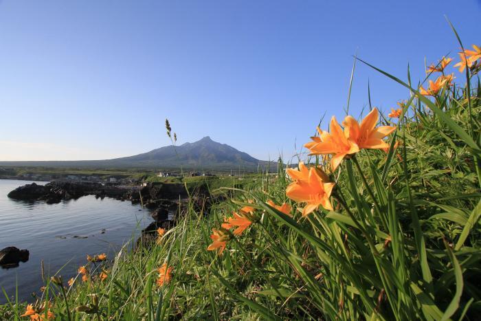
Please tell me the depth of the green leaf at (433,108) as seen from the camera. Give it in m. 0.545
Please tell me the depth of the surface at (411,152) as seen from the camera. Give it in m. 0.650
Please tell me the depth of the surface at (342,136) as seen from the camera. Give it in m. 0.540
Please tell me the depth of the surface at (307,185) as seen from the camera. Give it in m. 0.546
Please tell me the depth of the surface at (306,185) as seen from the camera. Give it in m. 0.546
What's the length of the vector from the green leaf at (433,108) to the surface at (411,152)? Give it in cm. 12.7
